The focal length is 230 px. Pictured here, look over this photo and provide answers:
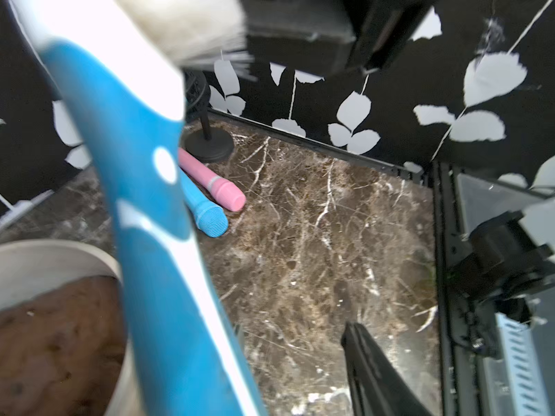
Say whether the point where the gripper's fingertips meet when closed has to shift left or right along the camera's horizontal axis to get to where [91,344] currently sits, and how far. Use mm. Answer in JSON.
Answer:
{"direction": "left", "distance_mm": 173}

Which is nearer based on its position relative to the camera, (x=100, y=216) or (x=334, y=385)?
(x=334, y=385)

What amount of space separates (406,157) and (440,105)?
142 mm

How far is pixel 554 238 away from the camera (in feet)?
0.80

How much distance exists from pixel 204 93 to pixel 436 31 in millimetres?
445

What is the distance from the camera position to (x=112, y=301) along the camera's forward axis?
244mm

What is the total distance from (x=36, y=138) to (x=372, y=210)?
64.5 centimetres

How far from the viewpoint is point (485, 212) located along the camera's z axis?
47.9cm

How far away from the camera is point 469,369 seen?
31.7 cm

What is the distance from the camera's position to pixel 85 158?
53.7 centimetres

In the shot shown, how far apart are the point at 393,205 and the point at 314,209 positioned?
0.17 m

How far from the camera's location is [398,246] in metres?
0.43

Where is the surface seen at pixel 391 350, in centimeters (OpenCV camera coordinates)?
(16.5, 19.1, 33.0)

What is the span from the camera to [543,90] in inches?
15.91

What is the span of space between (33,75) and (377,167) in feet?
2.27

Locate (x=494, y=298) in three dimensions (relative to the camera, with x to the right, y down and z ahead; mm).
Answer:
(351, 137, 355)

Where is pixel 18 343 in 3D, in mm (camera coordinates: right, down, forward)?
(-234, 115, 233)

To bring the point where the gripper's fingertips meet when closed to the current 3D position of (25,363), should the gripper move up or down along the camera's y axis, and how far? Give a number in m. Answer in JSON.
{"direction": "down", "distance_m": 0.077}

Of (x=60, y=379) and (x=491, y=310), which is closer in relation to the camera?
(x=60, y=379)

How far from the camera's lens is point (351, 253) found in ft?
1.37

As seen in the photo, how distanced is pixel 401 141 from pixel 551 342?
444 millimetres

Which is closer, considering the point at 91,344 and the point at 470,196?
the point at 91,344

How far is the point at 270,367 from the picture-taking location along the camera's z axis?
1.037 ft

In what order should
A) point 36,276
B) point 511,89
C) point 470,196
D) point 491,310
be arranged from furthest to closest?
1. point 470,196
2. point 511,89
3. point 491,310
4. point 36,276

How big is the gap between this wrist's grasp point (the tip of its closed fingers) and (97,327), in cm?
22.8

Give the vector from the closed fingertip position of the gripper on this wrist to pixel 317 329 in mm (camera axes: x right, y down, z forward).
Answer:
(53, 119, 247)

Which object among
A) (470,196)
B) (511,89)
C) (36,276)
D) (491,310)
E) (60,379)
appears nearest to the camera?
(60,379)
